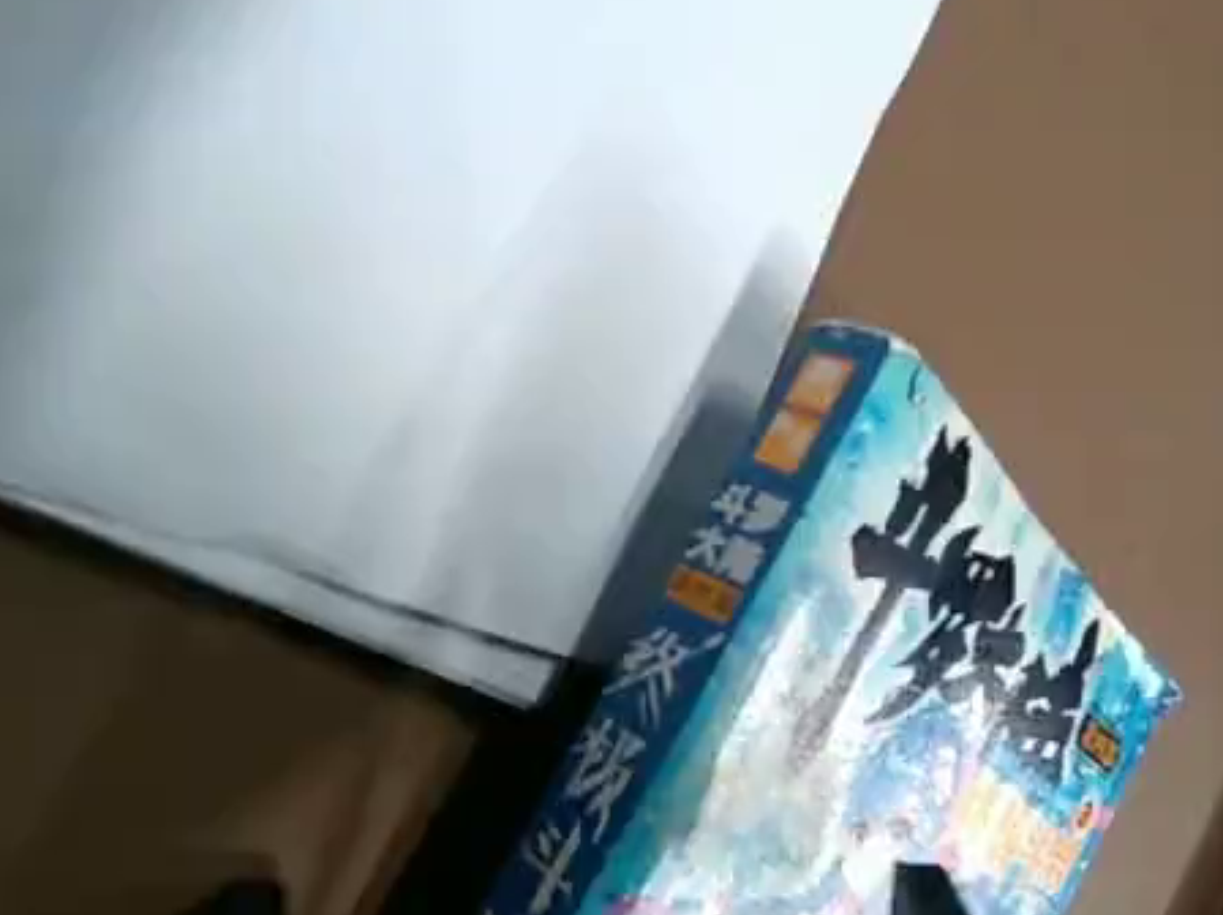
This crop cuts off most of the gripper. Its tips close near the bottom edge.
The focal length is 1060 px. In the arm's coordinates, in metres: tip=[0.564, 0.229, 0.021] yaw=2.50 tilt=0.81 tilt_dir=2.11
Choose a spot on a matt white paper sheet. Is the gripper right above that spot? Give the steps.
Matt white paper sheet: at (322, 194)
Going straight down, the gripper lands at: (594, 880)
Gap right in the image ≈ -0.022 m
Gap up in the image ≈ 0.097 m
Image right, in the arm's axes = (cos(yaw), sin(yaw)) = (cos(2.50), sin(2.50)) = (-0.801, 0.598)
Image up, in the arm's axes = (-sin(yaw), cos(yaw)) = (-0.598, -0.801)
Move = gap right · image right + gap up · image up = -0.022 · (-0.801, 0.598) + 0.097 · (-0.598, -0.801) = (-0.040, -0.091) m
Goal = tip + move = (0.564, 0.229) + (-0.040, -0.091) = (0.524, 0.138) m
Distance to move = √((-0.040)² + (-0.091)²) = 0.099 m
Lined up (within 0.02 m)? 0.099 ≥ 0.02, so no
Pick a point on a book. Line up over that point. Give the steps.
Book: at (785, 796)
Going straight down, the gripper lands at: (594, 880)
Gap right in the image ≈ 0.023 m
Gap up in the image ≈ 0.011 m
Image right, in the arm's axes = (cos(yaw), sin(yaw)) = (cos(2.50), sin(2.50)) = (-0.801, 0.598)
Image up, in the arm's axes = (-sin(yaw), cos(yaw)) = (-0.598, -0.801)
Move = gap right · image right + gap up · image up = 0.023 · (-0.801, 0.598) + 0.011 · (-0.598, -0.801) = (-0.025, 0.005) m
Goal = tip + move = (0.564, 0.229) + (-0.025, 0.005) = (0.539, 0.234) m
Distance to move = √((-0.025)² + 0.005²) = 0.025 m
Lined up before the move (within 0.02 m)? 0.025 ≥ 0.02, so no
